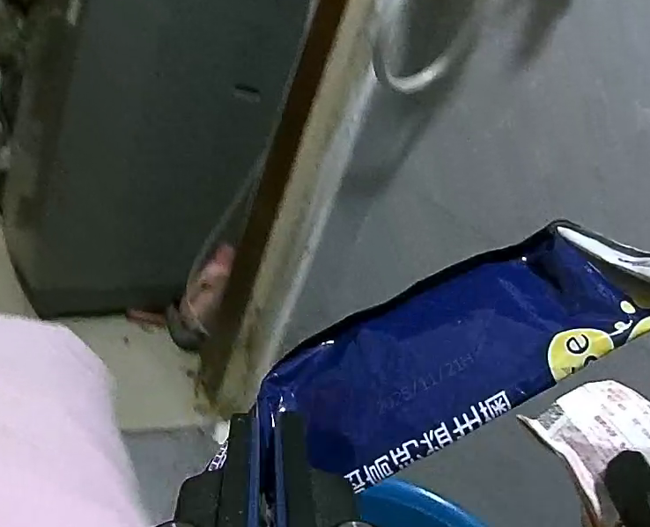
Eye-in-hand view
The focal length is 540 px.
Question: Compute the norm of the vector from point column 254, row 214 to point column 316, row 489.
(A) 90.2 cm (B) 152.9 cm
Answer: (A) 90.2 cm

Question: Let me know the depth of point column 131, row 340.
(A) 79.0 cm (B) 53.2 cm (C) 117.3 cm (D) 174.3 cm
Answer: (C) 117.3 cm

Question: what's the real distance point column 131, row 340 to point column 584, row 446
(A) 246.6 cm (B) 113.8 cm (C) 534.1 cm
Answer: (B) 113.8 cm

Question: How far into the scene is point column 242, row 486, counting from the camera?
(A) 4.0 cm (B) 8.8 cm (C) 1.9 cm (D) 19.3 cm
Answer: (B) 8.8 cm

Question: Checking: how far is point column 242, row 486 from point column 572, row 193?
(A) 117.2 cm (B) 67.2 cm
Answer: (B) 67.2 cm

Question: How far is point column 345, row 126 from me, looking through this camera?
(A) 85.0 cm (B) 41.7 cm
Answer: (A) 85.0 cm

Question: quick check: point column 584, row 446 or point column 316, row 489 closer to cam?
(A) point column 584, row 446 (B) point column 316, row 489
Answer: (B) point column 316, row 489

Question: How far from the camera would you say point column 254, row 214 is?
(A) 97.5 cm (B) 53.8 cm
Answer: (A) 97.5 cm

